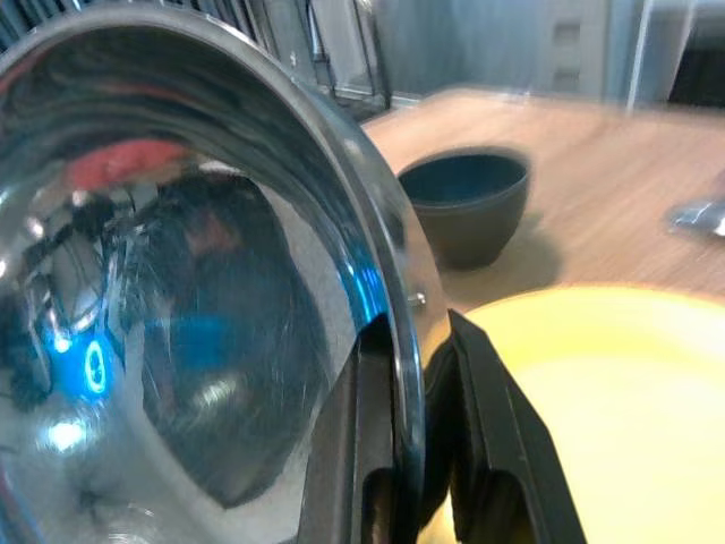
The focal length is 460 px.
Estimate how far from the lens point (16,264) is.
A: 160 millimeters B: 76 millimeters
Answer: A: 160 millimeters
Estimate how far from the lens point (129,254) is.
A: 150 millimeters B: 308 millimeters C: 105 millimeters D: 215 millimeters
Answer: A: 150 millimeters
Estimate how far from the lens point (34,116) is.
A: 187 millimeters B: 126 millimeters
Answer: B: 126 millimeters
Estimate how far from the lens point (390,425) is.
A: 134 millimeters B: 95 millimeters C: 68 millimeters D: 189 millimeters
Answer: C: 68 millimeters
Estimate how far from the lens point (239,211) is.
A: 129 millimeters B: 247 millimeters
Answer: A: 129 millimeters
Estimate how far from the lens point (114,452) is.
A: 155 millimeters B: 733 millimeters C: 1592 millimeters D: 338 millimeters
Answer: A: 155 millimeters
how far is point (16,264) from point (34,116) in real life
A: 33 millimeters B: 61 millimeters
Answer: B: 61 millimeters
